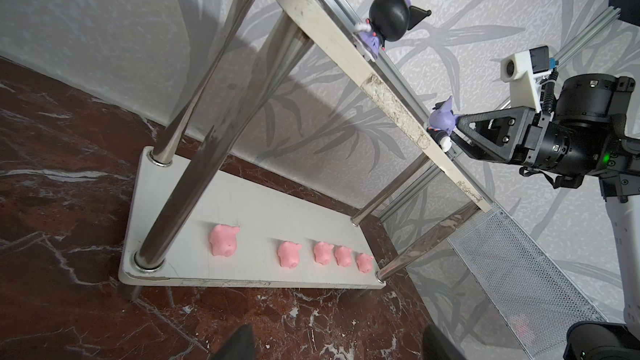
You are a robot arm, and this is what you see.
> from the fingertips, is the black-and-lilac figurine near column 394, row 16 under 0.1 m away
no
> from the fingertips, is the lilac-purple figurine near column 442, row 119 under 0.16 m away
no
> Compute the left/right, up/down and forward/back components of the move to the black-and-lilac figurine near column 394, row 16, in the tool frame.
right 0.048 m, up 0.125 m and forward 0.189 m
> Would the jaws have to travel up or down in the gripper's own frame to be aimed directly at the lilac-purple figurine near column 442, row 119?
up
